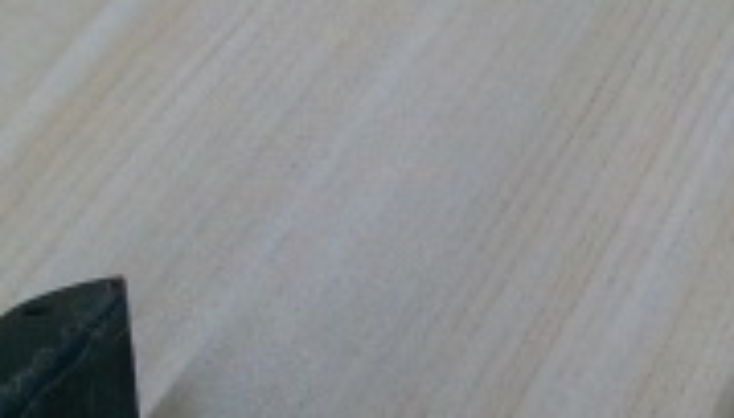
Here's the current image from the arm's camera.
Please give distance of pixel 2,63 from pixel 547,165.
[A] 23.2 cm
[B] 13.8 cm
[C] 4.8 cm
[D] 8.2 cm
[D]
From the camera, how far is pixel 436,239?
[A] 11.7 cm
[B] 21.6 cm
[A]
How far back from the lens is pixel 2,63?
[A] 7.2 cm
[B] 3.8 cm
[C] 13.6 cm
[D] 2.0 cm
[C]
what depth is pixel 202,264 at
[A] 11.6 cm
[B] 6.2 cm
[A]
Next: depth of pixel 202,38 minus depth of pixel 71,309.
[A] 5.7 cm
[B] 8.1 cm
[A]
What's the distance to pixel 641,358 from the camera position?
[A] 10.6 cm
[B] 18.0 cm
[A]
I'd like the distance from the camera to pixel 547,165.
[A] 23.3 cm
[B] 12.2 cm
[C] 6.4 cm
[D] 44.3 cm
[B]
